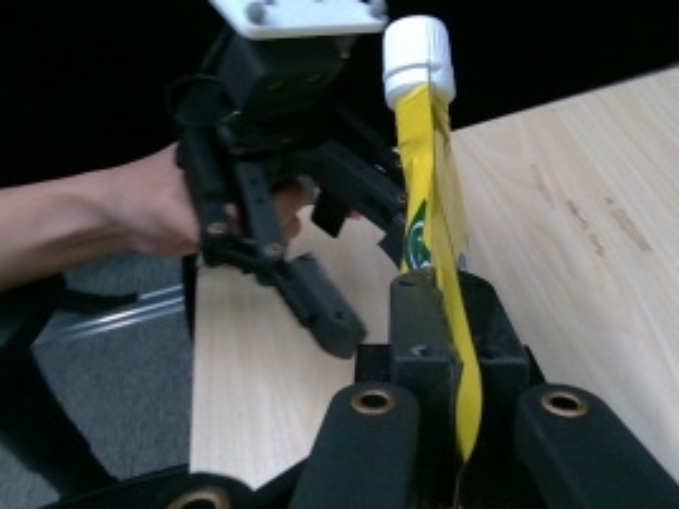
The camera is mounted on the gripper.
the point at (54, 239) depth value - 35 cm
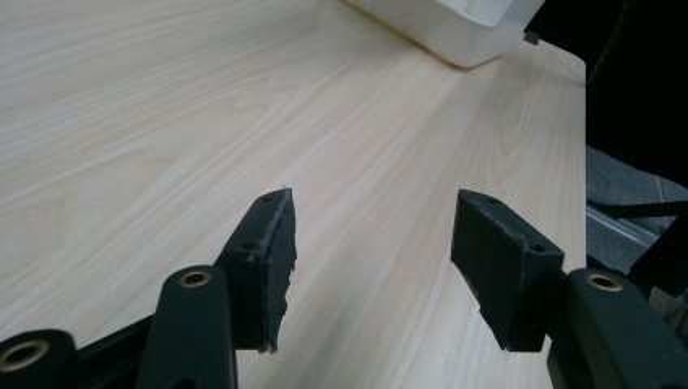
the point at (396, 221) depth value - 21 cm
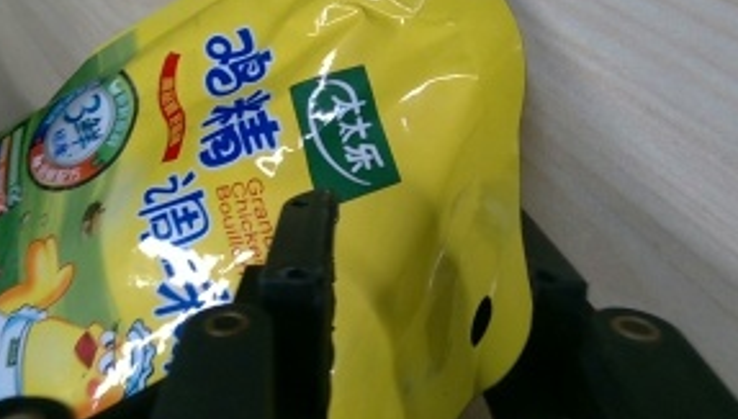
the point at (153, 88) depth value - 16 cm
